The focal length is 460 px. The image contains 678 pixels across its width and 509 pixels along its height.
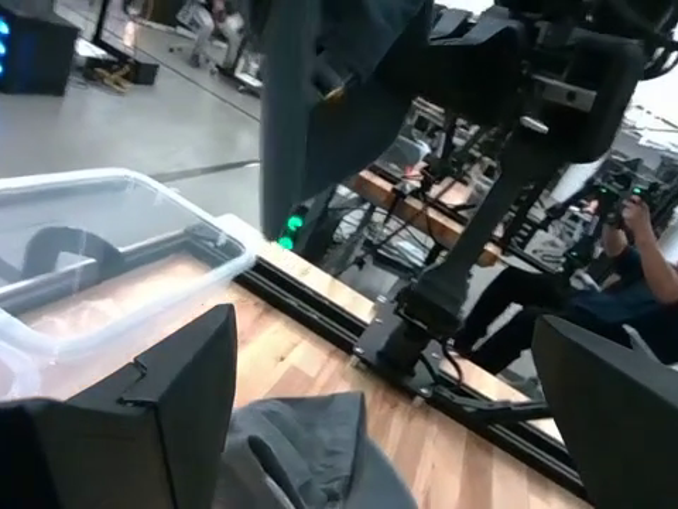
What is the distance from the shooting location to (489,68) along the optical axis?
0.258 m

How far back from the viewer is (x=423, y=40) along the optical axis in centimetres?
24.3

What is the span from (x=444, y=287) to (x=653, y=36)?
0.396 metres

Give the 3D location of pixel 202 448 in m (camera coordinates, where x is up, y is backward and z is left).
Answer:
(-0.033, -0.079, 0.023)

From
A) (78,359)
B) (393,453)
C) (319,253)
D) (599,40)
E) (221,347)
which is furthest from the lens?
(319,253)

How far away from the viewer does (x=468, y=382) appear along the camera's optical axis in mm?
736

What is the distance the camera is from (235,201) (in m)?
3.046

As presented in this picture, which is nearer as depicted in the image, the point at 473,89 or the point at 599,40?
the point at 599,40

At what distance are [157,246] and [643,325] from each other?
1.686 meters

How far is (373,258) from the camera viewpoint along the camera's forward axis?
2.630m

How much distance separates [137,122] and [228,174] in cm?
75.5

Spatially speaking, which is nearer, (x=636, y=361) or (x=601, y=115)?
(x=636, y=361)

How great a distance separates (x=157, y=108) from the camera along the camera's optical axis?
3872mm

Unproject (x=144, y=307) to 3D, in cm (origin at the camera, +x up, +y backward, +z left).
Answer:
(-4.1, -36.6, 14.9)

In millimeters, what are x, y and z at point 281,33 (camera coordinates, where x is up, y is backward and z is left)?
(79, -165, 20)

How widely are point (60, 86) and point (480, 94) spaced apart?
360.0 centimetres

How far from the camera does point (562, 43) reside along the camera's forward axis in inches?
9.99

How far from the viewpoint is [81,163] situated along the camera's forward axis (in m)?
2.582

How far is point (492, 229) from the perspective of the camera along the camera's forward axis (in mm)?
608

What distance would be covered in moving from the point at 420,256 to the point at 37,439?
8.554 ft

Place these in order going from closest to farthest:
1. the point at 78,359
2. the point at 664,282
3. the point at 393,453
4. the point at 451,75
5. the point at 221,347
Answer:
1. the point at 221,347
2. the point at 451,75
3. the point at 78,359
4. the point at 393,453
5. the point at 664,282

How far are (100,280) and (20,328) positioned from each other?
1.047 ft

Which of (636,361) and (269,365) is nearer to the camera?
(636,361)
